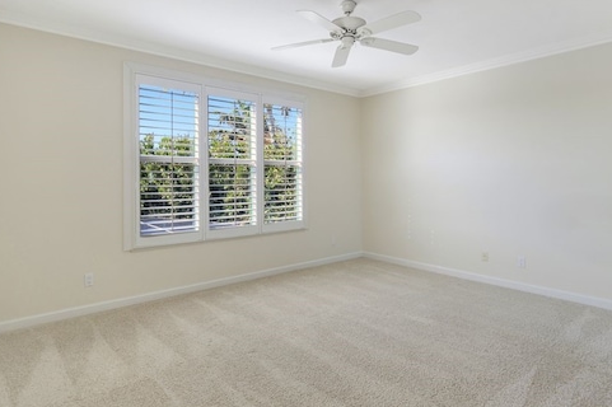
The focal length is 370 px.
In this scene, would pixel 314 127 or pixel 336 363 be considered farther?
pixel 314 127

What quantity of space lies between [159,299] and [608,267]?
455 cm

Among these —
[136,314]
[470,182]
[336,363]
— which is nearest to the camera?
[336,363]

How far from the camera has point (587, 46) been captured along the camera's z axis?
3.62 meters

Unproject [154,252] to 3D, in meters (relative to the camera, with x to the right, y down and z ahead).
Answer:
(-1.61, 0.51, 3.91)

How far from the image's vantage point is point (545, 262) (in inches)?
159

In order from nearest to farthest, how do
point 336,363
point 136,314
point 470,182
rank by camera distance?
1. point 336,363
2. point 136,314
3. point 470,182

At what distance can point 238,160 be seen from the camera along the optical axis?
448 cm

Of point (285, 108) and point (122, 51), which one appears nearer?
point (122, 51)

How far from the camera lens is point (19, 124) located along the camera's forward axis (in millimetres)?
3089

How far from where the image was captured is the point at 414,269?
5234 mm

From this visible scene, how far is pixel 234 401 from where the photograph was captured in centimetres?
217

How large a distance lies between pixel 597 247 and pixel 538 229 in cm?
54

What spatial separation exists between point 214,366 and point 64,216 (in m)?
2.02

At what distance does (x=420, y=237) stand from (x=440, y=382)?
3.02 m

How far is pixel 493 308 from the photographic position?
3.66m

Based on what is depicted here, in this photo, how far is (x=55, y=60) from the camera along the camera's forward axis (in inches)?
127

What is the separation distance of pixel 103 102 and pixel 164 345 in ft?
7.69

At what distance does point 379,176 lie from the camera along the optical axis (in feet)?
18.7

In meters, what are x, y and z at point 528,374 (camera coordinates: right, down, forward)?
(1.46, 1.12, 2.44)

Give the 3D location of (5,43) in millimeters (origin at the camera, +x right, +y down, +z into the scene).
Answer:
(-2510, -1340, 3008)

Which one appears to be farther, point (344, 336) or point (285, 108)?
point (285, 108)

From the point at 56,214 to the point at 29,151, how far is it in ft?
1.90
